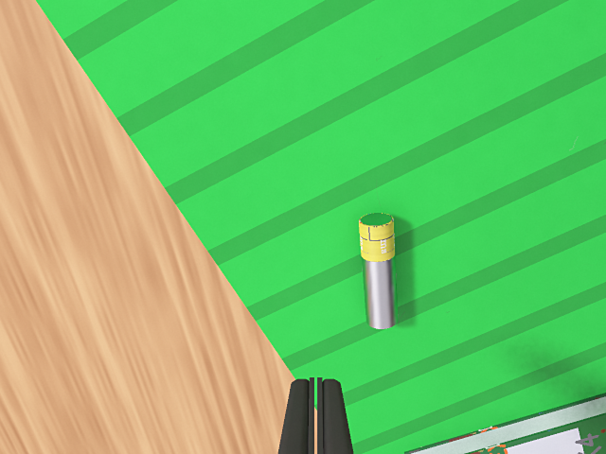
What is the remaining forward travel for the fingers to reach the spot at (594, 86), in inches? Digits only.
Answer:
3.9
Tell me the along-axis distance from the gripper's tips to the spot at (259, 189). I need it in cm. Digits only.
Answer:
9.6
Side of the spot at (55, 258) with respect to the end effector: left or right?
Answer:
left
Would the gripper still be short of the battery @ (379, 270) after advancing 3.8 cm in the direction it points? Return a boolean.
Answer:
True
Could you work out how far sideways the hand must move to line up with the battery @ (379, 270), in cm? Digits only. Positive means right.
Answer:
+2.6
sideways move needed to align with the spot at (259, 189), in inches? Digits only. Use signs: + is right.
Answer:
-0.9
